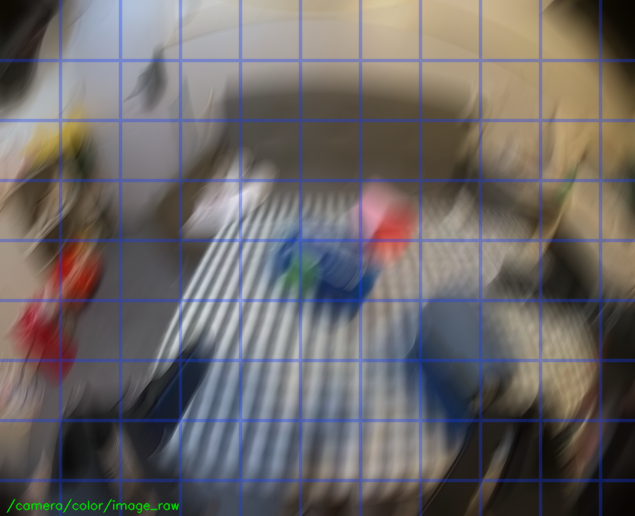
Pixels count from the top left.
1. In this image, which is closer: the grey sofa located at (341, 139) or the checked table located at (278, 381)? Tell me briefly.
The checked table is closer to the camera.
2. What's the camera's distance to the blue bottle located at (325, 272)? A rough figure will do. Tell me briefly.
0.22 m.
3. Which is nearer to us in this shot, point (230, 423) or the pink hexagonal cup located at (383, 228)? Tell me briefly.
Point (230, 423) is closer.
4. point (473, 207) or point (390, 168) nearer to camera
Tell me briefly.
Point (473, 207), I think.
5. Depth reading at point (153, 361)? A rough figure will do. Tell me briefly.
Point (153, 361) sits about 0.75 m away.
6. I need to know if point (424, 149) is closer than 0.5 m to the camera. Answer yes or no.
no
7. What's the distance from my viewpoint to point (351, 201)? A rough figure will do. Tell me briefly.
I'd estimate 0.85 m.
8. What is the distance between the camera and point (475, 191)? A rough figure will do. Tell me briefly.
Approximately 0.87 m.
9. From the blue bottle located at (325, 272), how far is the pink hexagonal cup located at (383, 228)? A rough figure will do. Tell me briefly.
Just about 0.14 m.
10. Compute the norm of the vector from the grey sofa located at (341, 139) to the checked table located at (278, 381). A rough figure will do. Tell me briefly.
Just about 1.02 m.
